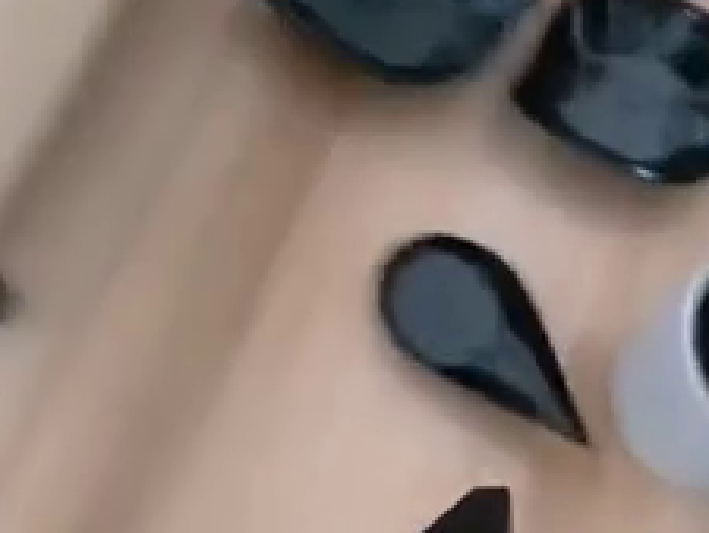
What's the distance from my viewpoint to the spot at pixel (697,279)? Reply in plain English.
Answer: Somewhere near 30.6 cm.
does the teardrop plate near (480,329) sit further than 69 cm away from the lens
Reply YES or NO.
Answer: NO
Range to the spot at pixel (74,323)? Reply in plain English.
Answer: It's about 35.8 cm away.
Find the real distance, not the image one, between the spot at pixel (653,417) and the spot at pixel (697,279). Reply in plain English.
Answer: They're about 5.2 cm apart.
depth of the spot at pixel (395,301)
Reply in plain English.
Answer: Close to 36.3 cm.
What's the camera's distance to the spot at pixel (653,417)? Reply in plain English.
Answer: That's 32.9 cm.
What's the camera's distance to the spot at pixel (571,439)? Reply in plain English.
Answer: I'd say 33.6 cm.
